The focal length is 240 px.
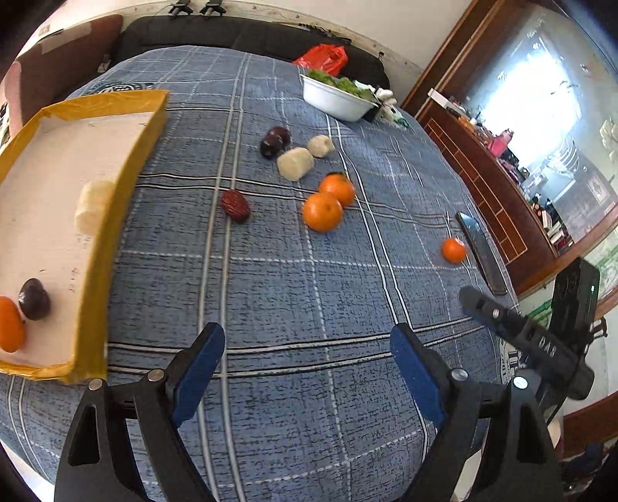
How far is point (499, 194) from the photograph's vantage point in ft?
2.407

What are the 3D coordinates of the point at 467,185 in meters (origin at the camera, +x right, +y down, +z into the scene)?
(0.751, -0.347, 0.891)

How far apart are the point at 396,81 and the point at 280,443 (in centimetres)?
205.2

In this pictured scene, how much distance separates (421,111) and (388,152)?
52.19 inches

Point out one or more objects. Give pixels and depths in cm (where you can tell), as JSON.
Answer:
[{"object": "dark plum", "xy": [34, 299]}, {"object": "red bag", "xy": [325, 58], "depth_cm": 79.2}, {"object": "red date", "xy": [236, 206], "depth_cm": 18.0}, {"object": "yellow-edged box", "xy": [128, 193], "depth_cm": 14.1}, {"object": "lone orange", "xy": [454, 250], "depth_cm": 26.0}]

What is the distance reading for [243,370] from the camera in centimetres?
12.8

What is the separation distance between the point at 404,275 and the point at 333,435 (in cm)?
16.5

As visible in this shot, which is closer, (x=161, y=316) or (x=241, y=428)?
(x=241, y=428)

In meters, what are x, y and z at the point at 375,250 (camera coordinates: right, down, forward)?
(0.067, -0.009, 0.231)

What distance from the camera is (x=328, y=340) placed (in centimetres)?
16.0

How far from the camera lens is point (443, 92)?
102.1 centimetres

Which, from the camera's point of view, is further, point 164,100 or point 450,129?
point 450,129

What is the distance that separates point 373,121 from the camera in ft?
1.475

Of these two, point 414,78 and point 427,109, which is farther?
point 414,78

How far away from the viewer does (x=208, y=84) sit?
307mm

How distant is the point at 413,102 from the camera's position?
4.295 ft

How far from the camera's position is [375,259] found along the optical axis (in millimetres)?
224

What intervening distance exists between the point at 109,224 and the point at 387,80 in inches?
70.51
